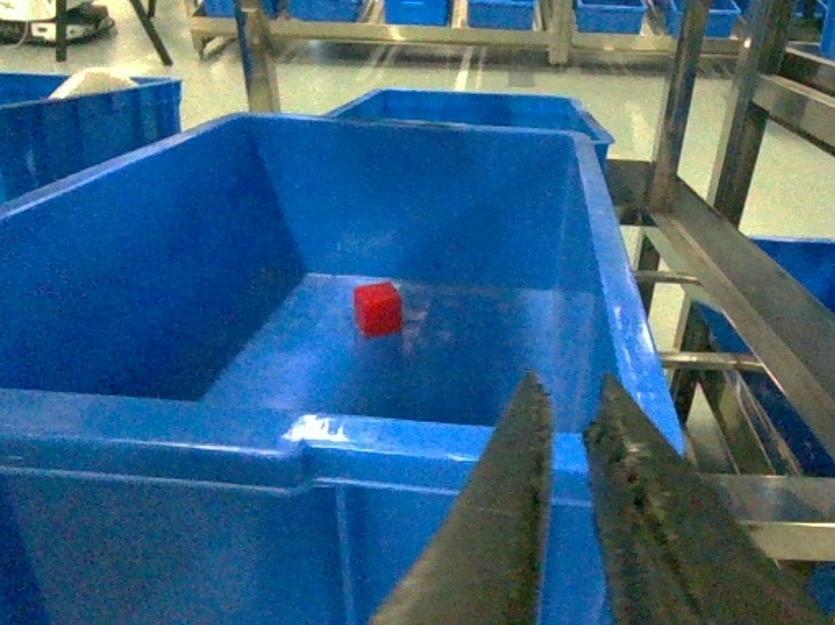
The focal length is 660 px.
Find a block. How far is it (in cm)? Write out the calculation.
Position in the image: (378, 307)
Edges: (378, 282), (378, 337)
Size in pixels = 337 - 282 = 55 px
True size ≈ 4.9 cm
Distance from the camera = focal length × true size / size in pixels = 660 × 4.9 / 55 = 58.8 cm
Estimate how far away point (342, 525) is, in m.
0.22
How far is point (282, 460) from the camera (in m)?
0.19
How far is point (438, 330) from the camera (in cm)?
61.4
